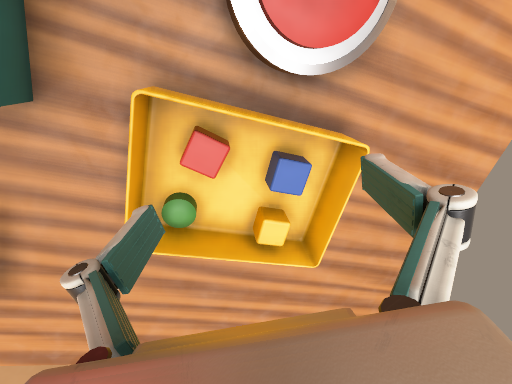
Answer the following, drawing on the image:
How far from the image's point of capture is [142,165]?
32.8 centimetres

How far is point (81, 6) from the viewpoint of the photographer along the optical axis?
258 mm

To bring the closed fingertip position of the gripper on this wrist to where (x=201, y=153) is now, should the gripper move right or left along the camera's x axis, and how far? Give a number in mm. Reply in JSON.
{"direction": "left", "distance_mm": 68}

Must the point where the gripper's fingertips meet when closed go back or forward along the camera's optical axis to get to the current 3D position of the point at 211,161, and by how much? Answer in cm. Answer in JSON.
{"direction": "forward", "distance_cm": 14.2}

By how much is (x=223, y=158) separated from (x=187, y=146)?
0.046 meters

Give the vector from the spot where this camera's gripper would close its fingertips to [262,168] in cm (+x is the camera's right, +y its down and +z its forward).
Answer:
(1.0, -3.8, 19.5)

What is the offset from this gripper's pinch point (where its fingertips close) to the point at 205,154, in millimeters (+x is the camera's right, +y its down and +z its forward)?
(-64, -50, 136)

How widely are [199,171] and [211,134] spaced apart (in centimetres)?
5.0

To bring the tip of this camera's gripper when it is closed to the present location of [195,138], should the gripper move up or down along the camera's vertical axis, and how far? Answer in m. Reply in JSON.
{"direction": "up", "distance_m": 0.068}

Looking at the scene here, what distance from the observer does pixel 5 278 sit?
1.246ft

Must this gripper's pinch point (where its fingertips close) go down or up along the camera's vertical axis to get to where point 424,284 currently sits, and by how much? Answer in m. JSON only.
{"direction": "down", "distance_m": 0.025}

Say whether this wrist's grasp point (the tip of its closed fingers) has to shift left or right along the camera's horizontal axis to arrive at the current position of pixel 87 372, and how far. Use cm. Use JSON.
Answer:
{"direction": "left", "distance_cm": 3.5}

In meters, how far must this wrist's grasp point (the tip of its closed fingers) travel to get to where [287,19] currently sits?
0.194

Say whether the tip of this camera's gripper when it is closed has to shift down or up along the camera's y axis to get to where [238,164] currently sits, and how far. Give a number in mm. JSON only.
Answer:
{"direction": "up", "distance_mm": 43}

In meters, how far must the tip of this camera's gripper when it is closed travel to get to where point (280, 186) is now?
0.172

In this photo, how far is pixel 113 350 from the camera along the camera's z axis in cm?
7.8

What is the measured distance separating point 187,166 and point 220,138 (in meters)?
0.057

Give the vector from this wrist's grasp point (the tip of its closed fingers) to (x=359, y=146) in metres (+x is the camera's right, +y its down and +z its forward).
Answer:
(0.129, -0.059, 0.134)

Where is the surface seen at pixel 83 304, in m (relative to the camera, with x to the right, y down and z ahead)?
(-0.075, 0.049, 0.107)

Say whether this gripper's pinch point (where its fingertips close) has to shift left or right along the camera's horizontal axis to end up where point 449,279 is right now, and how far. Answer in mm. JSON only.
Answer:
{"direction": "right", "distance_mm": 60}
